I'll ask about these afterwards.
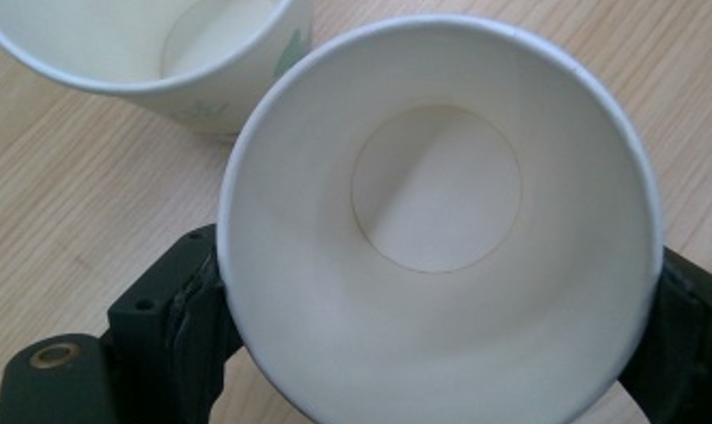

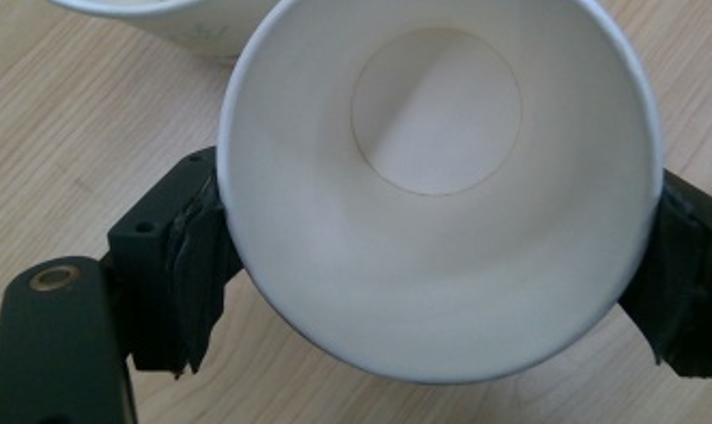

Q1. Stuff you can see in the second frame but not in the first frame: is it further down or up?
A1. down

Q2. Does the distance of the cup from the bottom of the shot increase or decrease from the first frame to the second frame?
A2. increase

